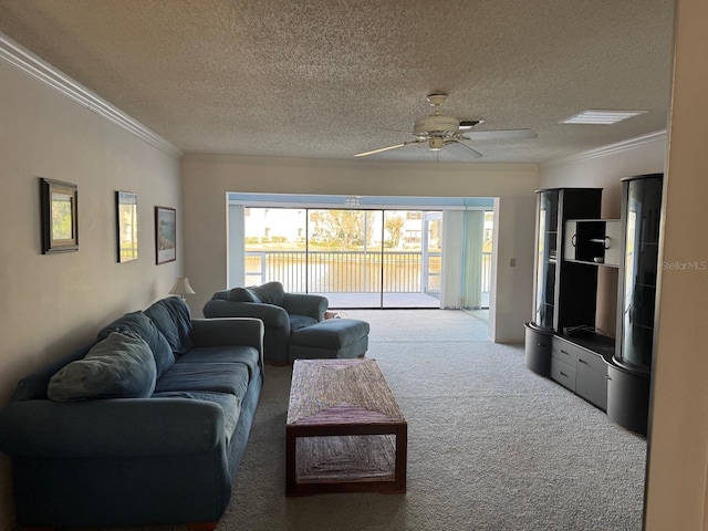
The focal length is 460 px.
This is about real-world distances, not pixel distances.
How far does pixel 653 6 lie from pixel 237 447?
2869 mm

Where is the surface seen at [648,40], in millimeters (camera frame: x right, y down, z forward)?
(1295, -989, 2029)

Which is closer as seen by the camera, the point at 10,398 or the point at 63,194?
the point at 10,398

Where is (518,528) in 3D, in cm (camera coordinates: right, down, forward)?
(81, 130, 228)

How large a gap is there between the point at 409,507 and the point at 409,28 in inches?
91.9

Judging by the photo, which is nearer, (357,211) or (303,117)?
(303,117)

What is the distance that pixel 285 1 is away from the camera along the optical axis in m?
1.73

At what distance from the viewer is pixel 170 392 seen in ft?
9.17

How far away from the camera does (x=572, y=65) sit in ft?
7.74

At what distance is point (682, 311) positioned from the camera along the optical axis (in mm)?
619

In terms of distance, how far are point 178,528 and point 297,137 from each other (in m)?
3.26

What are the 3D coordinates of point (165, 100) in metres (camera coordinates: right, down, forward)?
(-1.28, -1.13, 3.14)

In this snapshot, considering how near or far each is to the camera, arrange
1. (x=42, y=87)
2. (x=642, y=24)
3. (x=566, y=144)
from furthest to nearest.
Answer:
(x=566, y=144) → (x=42, y=87) → (x=642, y=24)

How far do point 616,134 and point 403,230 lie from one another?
5499 millimetres

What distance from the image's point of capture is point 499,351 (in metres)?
5.66

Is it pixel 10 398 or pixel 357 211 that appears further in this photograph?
pixel 357 211

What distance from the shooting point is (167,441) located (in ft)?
6.88

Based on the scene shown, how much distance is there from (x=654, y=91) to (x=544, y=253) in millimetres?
2274

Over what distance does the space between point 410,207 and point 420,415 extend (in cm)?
538

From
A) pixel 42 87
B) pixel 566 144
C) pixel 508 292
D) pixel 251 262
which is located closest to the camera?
pixel 42 87

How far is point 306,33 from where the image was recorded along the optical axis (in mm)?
2010

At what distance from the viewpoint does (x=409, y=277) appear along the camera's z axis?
955 cm

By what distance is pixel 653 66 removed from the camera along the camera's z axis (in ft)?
7.69
